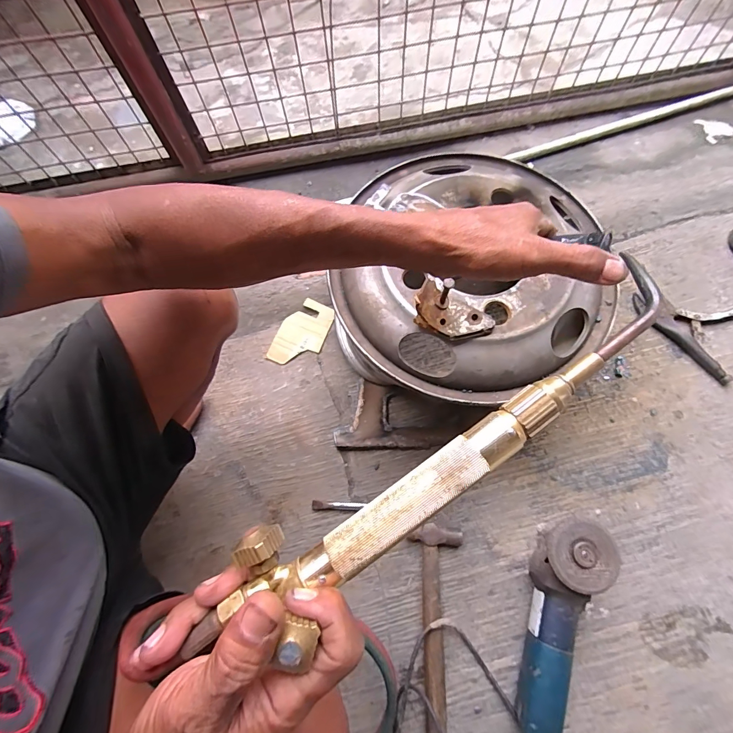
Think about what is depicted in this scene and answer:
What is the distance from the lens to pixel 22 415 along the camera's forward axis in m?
0.370

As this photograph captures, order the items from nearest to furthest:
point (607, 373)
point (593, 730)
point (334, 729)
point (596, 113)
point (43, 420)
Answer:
point (334, 729) < point (43, 420) < point (593, 730) < point (607, 373) < point (596, 113)

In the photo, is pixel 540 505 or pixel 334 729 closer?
pixel 334 729

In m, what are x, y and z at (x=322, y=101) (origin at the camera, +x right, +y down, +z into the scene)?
(-0.115, -0.684, 0.930)

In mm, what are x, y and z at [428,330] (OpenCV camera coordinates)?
(82, -48, 477)

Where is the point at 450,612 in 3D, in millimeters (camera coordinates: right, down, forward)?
(130, 380, 556)

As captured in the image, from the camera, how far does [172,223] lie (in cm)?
25.2

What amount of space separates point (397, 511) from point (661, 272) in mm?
848

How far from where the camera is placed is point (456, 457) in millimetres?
207

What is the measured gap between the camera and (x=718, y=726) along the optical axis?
50.0cm

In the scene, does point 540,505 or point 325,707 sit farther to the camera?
point 540,505

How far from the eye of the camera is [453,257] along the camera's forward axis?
0.264 meters

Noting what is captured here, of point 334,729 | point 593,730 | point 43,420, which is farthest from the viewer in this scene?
point 593,730

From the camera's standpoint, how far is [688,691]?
20.20 inches

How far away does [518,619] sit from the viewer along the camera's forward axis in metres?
0.550

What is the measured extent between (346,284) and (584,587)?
0.523 metres

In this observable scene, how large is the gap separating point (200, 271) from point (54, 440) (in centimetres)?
25.9

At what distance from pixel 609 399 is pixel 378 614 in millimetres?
543

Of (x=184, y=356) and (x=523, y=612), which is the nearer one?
(x=184, y=356)

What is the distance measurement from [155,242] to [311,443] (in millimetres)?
460

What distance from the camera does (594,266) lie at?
25.2 cm

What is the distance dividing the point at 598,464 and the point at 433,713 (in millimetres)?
448

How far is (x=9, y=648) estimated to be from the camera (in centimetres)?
22.2
